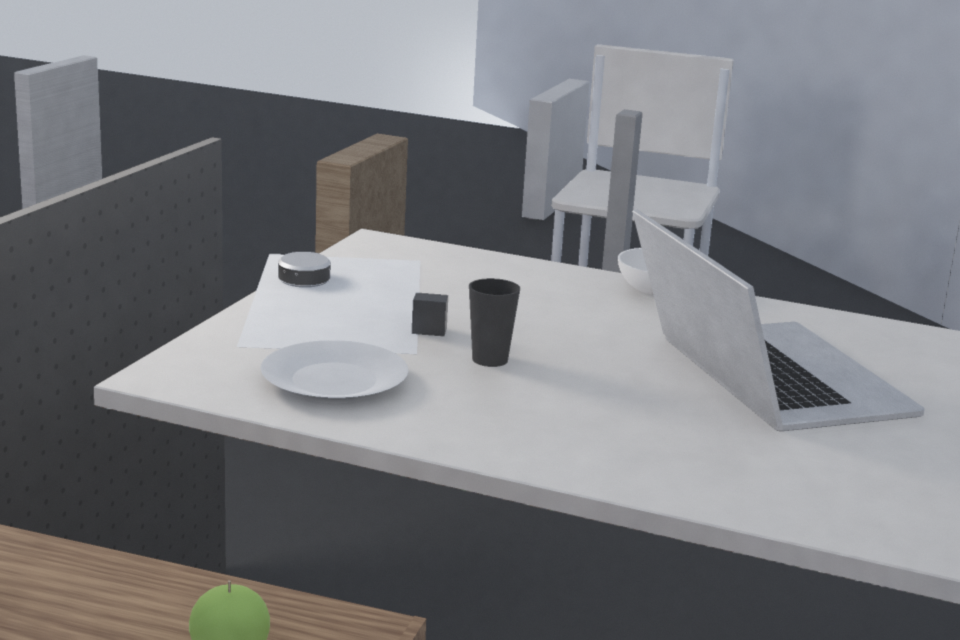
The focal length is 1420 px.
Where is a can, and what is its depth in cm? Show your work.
Location: (304, 269)
Edges: (278, 270), (330, 270)
Span in the image = 330 − 278 = 52 px
Actual span ≈ 8.3 cm
Depth = focal length × actual span / span in the image = 1420 × 8.3 / 52 = 226.7 cm
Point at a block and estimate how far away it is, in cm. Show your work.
Location: (429, 314)
Edges: (428, 334), (431, 294)
Span in the image = √((431 − 428)² + (334 − 294)²) = 40 px
Actual span ≈ 6.1 cm
Depth = focal length × actual span / span in the image = 1420 × 6.1 / 40 = 216.6 cm
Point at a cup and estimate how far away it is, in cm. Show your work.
Location: (492, 319)
Edges: (495, 278), (495, 366)
Span in the image = 366 − 278 = 88 px
Actual span ≈ 12.7 cm
Depth = focal length × actual span / span in the image = 1420 × 12.7 / 88 = 204.9 cm
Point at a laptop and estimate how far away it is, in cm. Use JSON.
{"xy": [736, 347], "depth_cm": 188.2}
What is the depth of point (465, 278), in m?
2.37
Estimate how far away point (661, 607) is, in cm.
294.3
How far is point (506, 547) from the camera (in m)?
3.14
